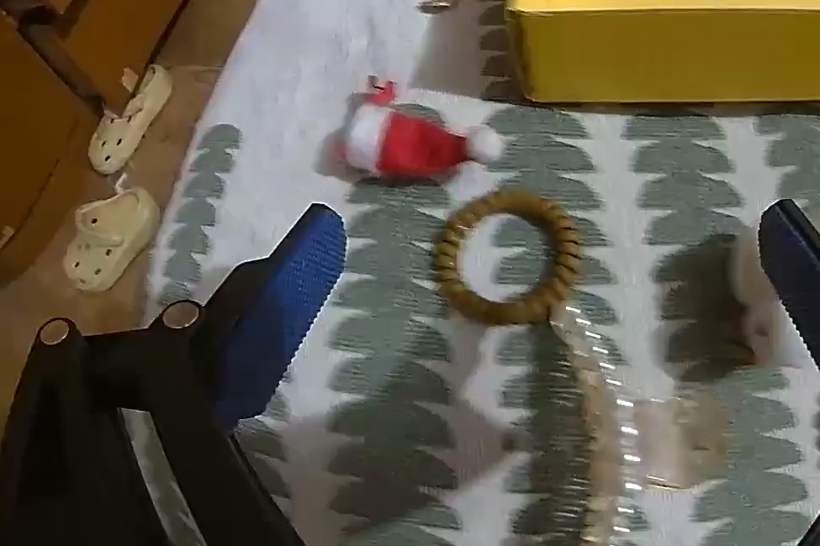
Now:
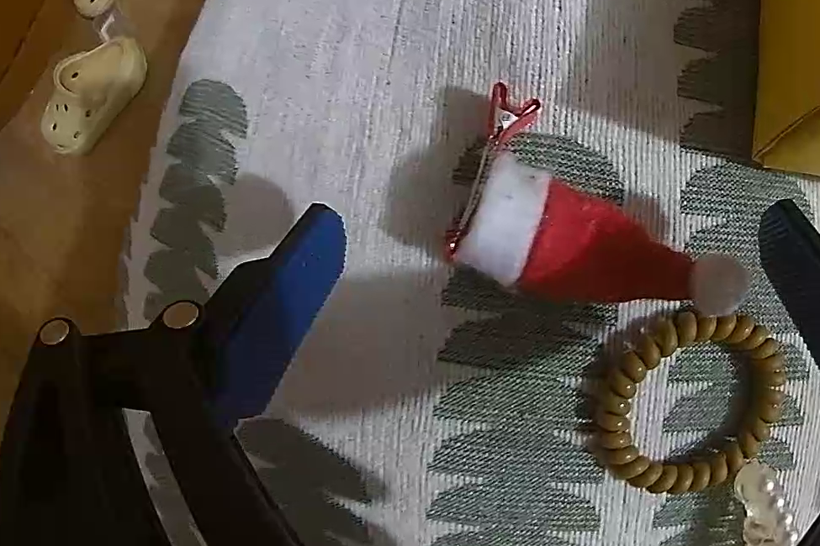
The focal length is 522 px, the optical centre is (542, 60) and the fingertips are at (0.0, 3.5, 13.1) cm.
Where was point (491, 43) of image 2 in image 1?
[374, 65]
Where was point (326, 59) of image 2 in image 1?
[286, 95]
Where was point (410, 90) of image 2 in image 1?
[332, 99]
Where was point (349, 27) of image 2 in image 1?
[299, 76]
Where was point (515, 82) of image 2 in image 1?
[382, 77]
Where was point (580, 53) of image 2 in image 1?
[421, 61]
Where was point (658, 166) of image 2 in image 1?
[468, 111]
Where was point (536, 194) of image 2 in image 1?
[380, 113]
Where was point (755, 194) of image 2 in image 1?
[534, 121]
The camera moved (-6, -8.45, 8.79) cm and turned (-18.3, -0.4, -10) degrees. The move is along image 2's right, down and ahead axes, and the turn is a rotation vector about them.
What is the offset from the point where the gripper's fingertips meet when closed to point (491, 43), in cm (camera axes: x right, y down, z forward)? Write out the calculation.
Same point in image 1: (374, 65)
Lens distortion: small
Without the rotation = (374, 65) rotated by (18.3, 0.4, 10) degrees = (385, -138)
Shift in y = -138 - 43 = -181 px
Pixels from centre = -138 - 60 = -198 px
Depth = (focal length × move down - pixels from centre × move ahead) / shift = (522 × (-8.45) - (-198) × 8.79) / (-181) = (-4410.9 - (-1740.42)) / (-181) = -2670.48 / (-181) = 14.8 cm
Right of the camera = (x - centre x) × depth / focal length = (491 - 542) × 14.8 / 522 = -1.4 cm
Down from the camera = (y - centre y) × depth / focal length = (43 - 60) × 14.8 / 522 = -0.5 cm
Offset = (right, down, depth) - fingertips = (-1.4, -0.5, 14.8) - (0.0, 3.5, 13.1) = (-1.4, -4.0, 1.7) cm
Between the fingers? no
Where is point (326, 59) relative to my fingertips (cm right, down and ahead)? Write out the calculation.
Same point in image 1: (286, 95)
Lens distortion: large, but it mostly cancels out here
Without the rotation = (286, 95) rotated by (18.3, 0.4, 10) degrees = (292, -121)
Shift in y = -121 - 59 = -180 px
Pixels from centre = -121 - 60 = -181 px
Depth = (focal length × move down - pixels from centre × move ahead) / shift = (522 × (-8.45) - (-181) × 8.79) / (-180) = (-4410.9 - (-1590.99)) / (-180) = -2819.91 / (-180) = 15.7 cm
Right of the camera ≈ -6.9 cm
Down from the camera ≈ 0.0 cm
Offset = (right, down, depth) - fingertips = (-6.9, 0.0, 15.7) - (0.0, 3.5, 13.1) = (-6.9, -3.5, 2.6) cm
Between the fingers? no
